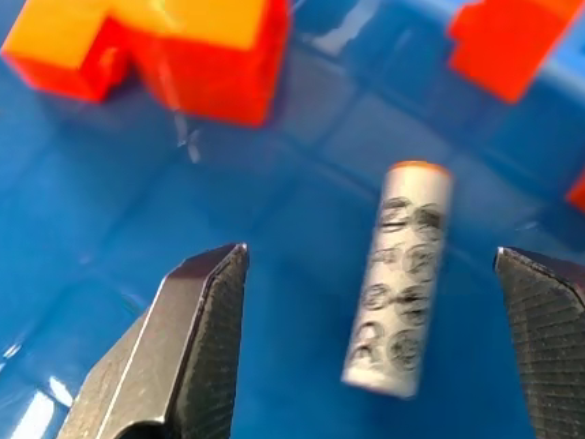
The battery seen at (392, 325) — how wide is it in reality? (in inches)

0.6in

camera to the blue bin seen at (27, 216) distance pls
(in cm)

14.2cm

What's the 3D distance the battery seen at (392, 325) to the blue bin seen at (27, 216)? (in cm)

9.8cm

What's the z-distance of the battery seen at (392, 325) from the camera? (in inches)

4.7in

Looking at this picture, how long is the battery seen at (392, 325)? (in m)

0.055m

